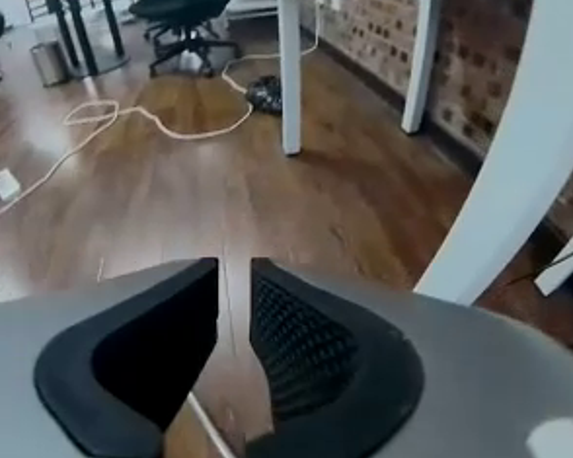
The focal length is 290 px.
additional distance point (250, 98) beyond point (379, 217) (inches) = 14.0
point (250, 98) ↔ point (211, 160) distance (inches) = 16.3
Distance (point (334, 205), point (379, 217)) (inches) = 5.2
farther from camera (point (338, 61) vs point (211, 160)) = point (338, 61)
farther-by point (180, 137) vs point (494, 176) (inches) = 35.1
